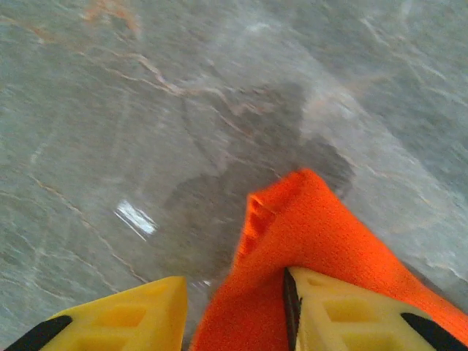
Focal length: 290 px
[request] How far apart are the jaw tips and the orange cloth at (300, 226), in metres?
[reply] 0.028
